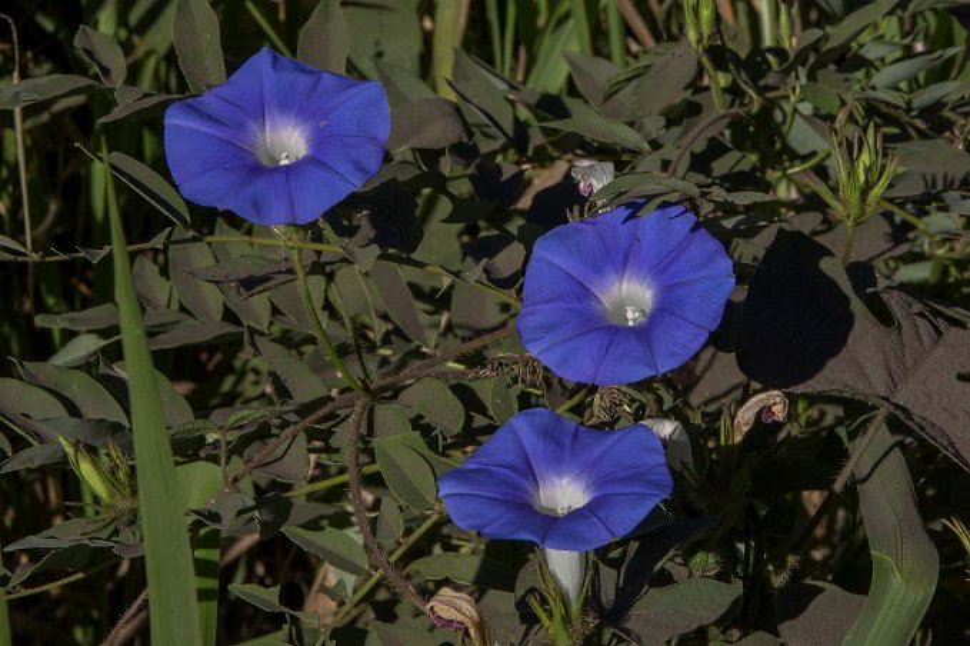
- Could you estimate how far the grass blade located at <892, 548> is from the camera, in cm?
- 39.0 centimeters
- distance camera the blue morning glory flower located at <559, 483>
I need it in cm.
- 37.7 centimeters
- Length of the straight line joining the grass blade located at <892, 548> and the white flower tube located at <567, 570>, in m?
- 0.066 meters
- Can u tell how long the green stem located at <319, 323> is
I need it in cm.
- 3.4 centimeters
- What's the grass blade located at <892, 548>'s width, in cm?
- 1.3 centimeters
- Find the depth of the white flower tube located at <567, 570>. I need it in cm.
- 37.4 centimeters
